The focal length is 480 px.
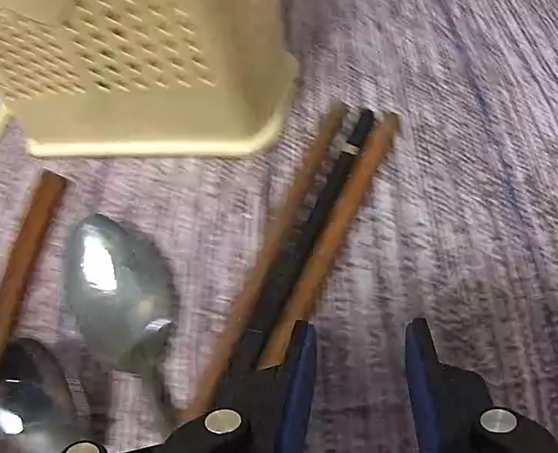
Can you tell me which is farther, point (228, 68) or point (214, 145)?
point (214, 145)

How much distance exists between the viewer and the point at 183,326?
14.9 cm

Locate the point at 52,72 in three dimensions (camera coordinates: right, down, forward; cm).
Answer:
(-9.2, -5.9, 16.5)

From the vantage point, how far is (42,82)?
0.172 meters

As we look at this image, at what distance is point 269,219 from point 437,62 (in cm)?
10.6

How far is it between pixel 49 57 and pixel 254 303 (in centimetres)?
12.0

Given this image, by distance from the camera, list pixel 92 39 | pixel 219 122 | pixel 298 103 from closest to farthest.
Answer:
1. pixel 92 39
2. pixel 219 122
3. pixel 298 103

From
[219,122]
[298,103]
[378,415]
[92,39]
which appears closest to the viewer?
[378,415]

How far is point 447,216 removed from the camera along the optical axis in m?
0.150

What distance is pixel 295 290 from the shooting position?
14.4cm

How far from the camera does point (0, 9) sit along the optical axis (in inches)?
5.48

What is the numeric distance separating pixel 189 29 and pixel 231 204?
0.064 meters

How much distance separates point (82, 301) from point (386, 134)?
12.2cm

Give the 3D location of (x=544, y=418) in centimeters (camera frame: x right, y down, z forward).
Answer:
(7.0, 5.4, 10.7)

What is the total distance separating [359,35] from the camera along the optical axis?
0.215 metres

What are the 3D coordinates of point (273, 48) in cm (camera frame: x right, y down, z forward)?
(-0.3, -6.7, 17.3)

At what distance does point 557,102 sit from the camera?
16.7 cm

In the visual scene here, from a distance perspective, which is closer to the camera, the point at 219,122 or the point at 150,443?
the point at 150,443

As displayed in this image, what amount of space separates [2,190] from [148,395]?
13.9cm

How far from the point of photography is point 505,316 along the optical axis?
0.415 ft

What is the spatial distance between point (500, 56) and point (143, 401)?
0.660 ft

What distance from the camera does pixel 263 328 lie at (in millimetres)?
141
